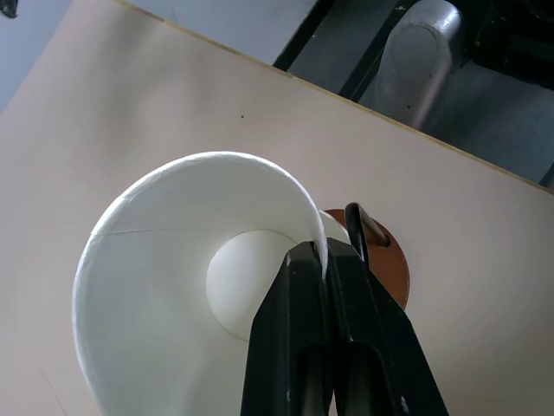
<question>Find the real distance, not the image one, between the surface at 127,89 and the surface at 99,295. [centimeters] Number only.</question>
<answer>33.2</answer>
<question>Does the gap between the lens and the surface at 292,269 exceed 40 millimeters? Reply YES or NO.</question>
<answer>YES</answer>
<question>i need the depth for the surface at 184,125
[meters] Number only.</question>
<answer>0.326</answer>
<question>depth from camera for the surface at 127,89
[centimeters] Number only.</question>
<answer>36.4</answer>
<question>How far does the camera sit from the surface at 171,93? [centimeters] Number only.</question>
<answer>33.8</answer>
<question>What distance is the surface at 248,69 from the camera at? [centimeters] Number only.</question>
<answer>30.9</answer>
